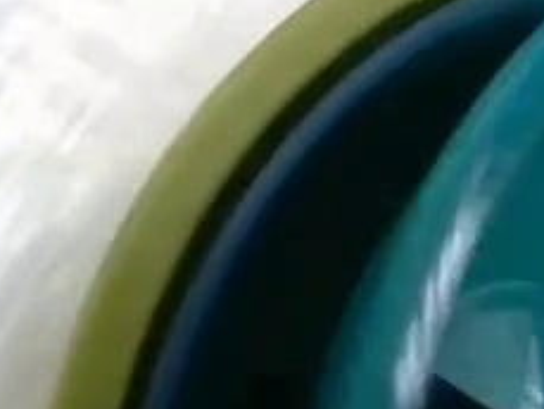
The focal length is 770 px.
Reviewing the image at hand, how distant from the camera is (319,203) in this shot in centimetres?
10.9

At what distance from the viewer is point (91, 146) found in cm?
17.1

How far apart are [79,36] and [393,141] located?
9.2 cm

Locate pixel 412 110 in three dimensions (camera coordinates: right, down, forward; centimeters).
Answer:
(2.0, -1.3, 11.4)

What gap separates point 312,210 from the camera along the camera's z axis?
0.109 meters

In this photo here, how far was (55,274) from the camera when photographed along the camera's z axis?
16.1 centimetres

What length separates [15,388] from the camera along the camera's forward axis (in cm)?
15.2

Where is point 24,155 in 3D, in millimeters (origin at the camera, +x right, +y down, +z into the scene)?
(-53, -10, 166)

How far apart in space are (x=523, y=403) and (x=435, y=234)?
0.070 m

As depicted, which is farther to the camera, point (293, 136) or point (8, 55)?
point (8, 55)

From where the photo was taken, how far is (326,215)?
0.110m

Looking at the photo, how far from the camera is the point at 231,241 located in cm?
10.3

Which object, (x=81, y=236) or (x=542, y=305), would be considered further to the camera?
(x=81, y=236)

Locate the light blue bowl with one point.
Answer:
[264,305]

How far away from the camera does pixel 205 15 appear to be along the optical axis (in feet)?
0.623

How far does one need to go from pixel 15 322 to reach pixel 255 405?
0.082 meters

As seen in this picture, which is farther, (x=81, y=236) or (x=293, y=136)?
(x=81, y=236)

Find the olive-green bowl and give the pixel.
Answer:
(217,150)

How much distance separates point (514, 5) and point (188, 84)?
8.8cm
